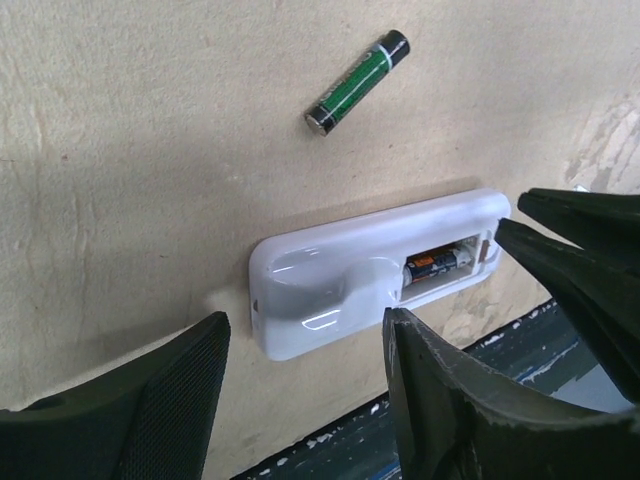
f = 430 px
Would the white remote control @ column 334, row 285 remain out ahead of the end effector after it moves 27 mm forward? Write 1 for yes and 0 for no. Answer: 0
What lateral offset do the fingertips have to make up to be aligned with the white remote control @ column 334, row 285? Answer: My estimate is 8 mm to the right.
